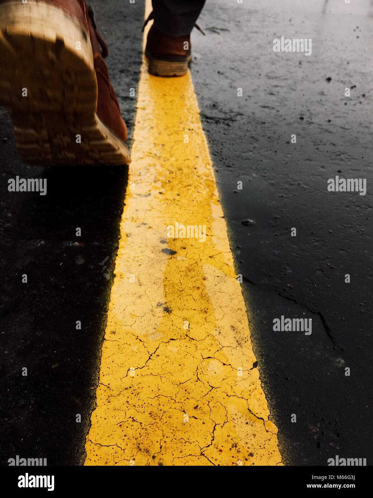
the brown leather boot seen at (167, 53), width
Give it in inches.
Approximately 4.2 inches
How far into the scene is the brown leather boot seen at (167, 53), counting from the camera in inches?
Approximately 40.3 inches
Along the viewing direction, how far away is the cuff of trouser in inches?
Approximately 38.4 inches
